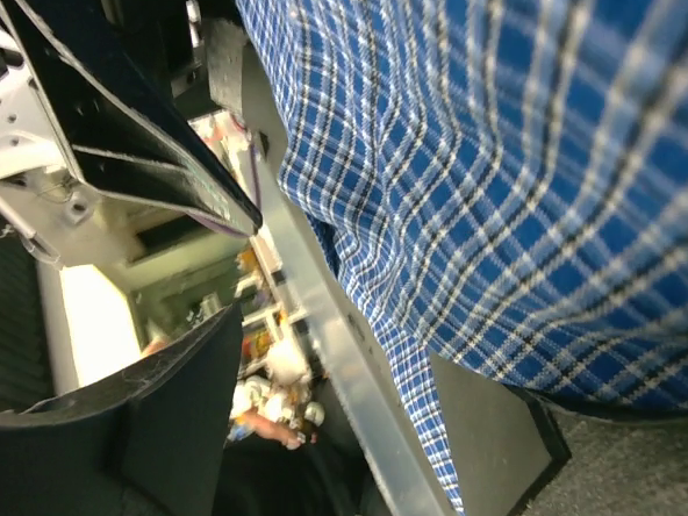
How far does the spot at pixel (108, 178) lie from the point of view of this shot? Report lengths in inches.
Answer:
about 7.8 in
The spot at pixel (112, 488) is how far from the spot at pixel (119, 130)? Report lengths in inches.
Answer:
about 6.3 in
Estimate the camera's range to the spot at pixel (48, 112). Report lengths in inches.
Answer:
about 6.8 in
